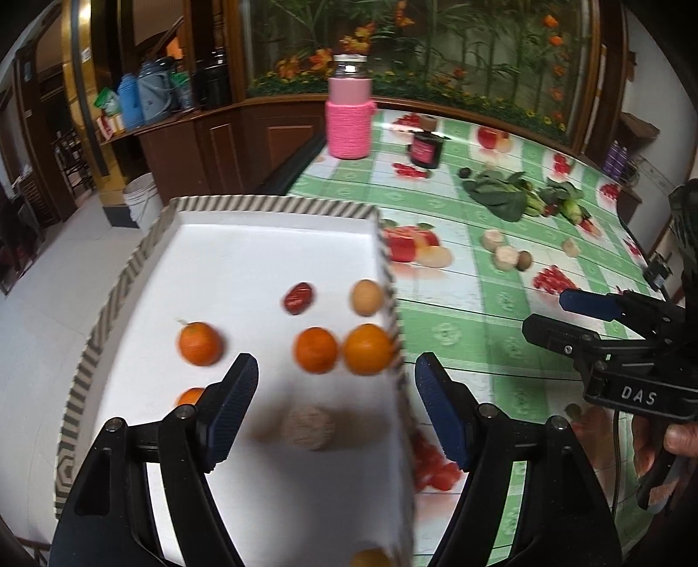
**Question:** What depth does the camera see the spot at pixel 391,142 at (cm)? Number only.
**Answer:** 49.7

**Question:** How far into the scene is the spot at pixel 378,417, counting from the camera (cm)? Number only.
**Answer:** 15.9

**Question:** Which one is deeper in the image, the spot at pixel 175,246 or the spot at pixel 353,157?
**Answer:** spot at pixel 353,157

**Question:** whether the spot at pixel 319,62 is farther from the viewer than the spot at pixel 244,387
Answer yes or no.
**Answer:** yes

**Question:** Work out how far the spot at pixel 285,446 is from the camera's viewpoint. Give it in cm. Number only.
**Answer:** 14.3

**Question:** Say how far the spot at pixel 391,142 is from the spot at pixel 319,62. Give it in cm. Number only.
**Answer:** 83.6

